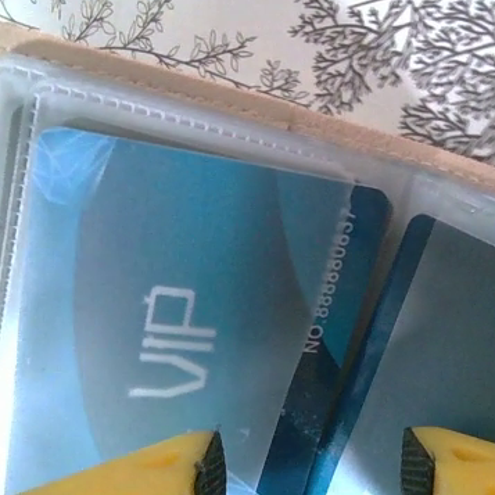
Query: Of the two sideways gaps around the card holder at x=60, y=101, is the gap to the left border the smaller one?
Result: yes
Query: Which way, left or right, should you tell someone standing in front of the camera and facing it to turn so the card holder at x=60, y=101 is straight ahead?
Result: right
